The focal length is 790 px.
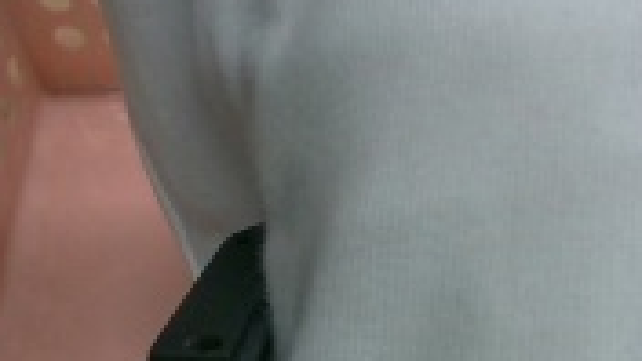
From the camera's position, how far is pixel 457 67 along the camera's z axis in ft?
0.205

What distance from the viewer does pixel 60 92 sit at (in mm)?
277

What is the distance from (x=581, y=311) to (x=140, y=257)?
0.206 meters

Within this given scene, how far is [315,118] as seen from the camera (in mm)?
69

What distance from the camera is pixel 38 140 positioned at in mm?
267

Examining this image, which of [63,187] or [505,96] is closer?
[505,96]

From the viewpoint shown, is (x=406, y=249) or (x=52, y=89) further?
(x=52, y=89)

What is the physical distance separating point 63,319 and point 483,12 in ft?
0.650

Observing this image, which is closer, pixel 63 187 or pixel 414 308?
pixel 414 308

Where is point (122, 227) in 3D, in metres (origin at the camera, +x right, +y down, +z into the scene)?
(-0.059, 0.015, 0.250)

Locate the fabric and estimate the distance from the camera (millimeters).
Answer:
[516,246], 55 millimeters

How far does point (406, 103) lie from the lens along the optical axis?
6.3 cm

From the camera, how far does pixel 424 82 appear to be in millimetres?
63

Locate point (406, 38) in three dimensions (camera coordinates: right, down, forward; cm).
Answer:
(0.7, -1.2, 6.6)

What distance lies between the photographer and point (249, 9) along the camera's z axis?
0.081 metres

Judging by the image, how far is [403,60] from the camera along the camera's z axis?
65mm
